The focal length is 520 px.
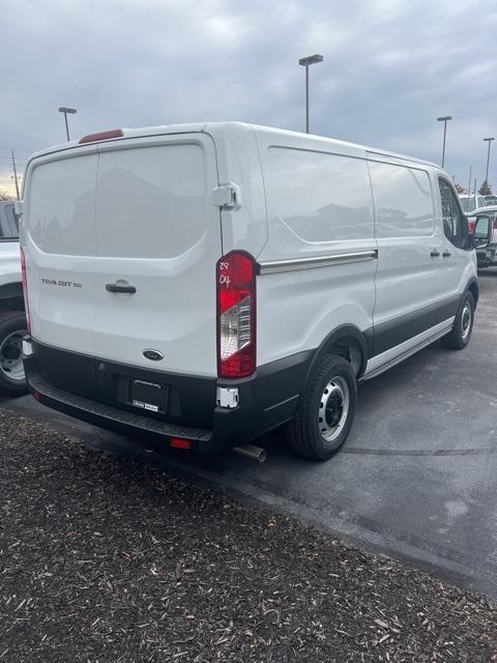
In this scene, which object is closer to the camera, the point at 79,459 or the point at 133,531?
the point at 133,531

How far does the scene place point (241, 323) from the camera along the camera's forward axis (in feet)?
9.36

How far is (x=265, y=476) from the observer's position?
3744 mm

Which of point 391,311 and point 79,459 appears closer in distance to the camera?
point 79,459

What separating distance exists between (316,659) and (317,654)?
0.03 metres

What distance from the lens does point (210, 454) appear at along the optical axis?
119 inches

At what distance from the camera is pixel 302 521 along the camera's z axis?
3170 millimetres

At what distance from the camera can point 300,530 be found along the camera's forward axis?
3.06m

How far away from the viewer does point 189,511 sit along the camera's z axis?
327 centimetres

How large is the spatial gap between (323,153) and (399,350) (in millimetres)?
2284

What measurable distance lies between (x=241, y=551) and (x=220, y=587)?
0.99 ft

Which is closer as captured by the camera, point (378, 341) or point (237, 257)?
point (237, 257)

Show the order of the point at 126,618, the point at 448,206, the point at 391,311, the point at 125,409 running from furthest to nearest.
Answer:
the point at 448,206, the point at 391,311, the point at 125,409, the point at 126,618

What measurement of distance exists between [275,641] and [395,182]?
3851mm

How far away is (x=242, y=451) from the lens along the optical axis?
11.0 feet

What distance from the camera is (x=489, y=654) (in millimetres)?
2193

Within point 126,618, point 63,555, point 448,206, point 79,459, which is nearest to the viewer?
point 126,618

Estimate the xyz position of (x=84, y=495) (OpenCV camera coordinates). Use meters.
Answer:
(-1.09, 1.09, 3.47)

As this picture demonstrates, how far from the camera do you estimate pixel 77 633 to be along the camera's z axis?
2.31m

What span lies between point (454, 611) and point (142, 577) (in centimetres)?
151

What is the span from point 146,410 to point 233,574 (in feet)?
3.55

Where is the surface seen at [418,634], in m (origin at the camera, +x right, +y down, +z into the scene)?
(0.75, 1.33, 2.29)

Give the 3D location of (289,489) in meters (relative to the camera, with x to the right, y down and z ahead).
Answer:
(0.28, 1.08, 3.56)
